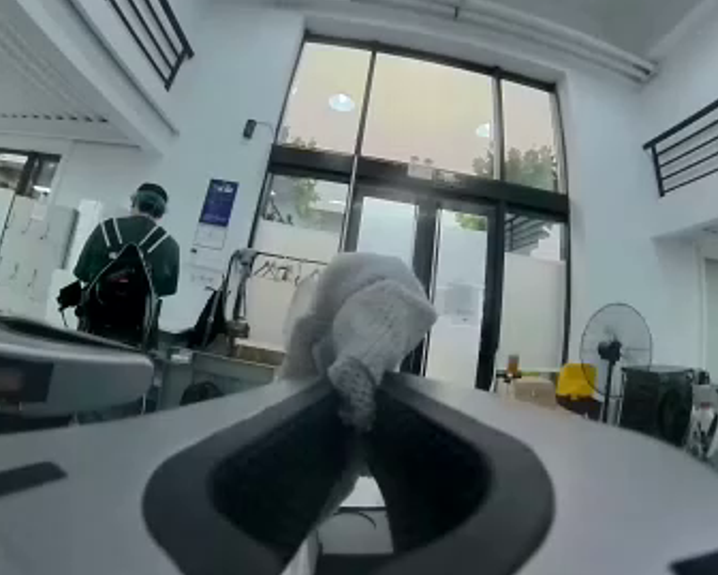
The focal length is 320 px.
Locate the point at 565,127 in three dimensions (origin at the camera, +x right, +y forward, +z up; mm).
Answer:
(2696, 3394, 1942)

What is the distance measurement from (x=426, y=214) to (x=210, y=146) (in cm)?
235.6

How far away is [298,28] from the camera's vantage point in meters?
3.021

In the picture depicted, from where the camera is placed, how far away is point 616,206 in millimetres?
3103

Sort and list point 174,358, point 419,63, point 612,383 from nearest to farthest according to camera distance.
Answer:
point 174,358 → point 612,383 → point 419,63

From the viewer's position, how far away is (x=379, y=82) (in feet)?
11.028

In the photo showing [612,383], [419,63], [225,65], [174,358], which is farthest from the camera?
[419,63]

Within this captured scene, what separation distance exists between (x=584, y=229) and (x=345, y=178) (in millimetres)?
2708

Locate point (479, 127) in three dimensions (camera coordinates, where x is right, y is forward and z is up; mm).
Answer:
(1486, 3434, 1883)

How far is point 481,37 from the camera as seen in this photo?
3117mm

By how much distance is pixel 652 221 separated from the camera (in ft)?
10.209

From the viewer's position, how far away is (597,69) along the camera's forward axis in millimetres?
3258

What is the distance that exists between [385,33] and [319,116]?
56.01 inches

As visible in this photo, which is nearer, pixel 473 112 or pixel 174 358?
pixel 174 358

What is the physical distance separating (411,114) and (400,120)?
16.9cm

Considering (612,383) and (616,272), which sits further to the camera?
(616,272)

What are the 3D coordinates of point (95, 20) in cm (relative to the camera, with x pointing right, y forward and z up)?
(-181.2, 131.0, 167.6)

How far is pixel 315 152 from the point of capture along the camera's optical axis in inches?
125.70

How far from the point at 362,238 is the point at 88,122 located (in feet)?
11.109

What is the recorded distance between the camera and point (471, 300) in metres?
3.284

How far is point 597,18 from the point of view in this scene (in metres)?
2.908

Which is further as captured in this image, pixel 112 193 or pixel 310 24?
pixel 310 24

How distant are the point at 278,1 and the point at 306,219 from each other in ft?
9.561
